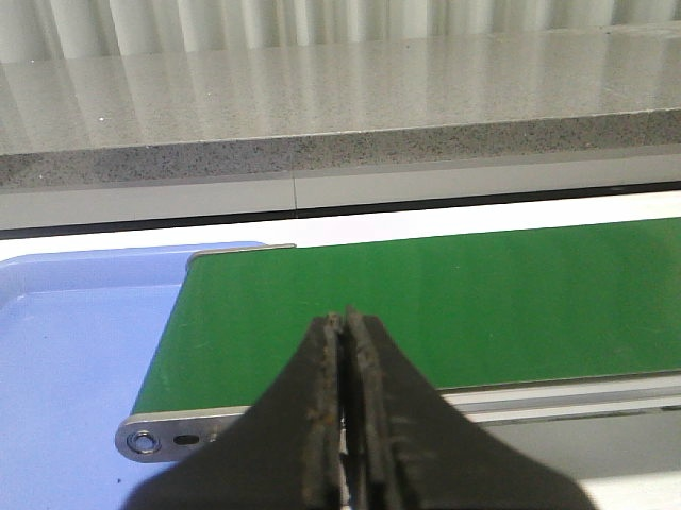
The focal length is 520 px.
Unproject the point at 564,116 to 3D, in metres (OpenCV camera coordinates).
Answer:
(0.228, -0.118, 0.538)

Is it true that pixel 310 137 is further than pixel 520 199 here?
No

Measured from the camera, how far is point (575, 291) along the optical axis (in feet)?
1.018

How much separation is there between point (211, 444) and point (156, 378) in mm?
220

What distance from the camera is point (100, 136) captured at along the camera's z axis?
0.567m

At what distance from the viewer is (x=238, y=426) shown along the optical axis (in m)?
0.073

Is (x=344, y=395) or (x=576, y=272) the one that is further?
(x=576, y=272)

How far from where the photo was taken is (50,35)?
1037 mm

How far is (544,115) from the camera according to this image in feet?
1.783

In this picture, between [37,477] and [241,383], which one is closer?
[241,383]

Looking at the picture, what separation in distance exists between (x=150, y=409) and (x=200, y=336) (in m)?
0.055

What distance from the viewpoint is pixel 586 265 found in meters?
0.335

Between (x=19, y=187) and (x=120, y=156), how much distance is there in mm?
115

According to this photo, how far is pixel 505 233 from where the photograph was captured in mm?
377

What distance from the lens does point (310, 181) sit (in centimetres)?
56.4

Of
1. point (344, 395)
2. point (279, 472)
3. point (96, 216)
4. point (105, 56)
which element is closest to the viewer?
point (279, 472)

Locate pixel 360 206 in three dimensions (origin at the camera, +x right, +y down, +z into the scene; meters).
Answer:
(0.021, -0.028, 0.585)

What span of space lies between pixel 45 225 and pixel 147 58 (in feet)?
1.764

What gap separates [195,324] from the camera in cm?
30.7

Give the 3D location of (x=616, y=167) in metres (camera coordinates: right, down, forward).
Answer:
(0.302, -0.070, 0.577)

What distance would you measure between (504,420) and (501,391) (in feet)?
0.051

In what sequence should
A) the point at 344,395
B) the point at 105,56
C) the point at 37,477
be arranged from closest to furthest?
the point at 344,395
the point at 37,477
the point at 105,56

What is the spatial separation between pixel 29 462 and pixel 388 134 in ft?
1.316
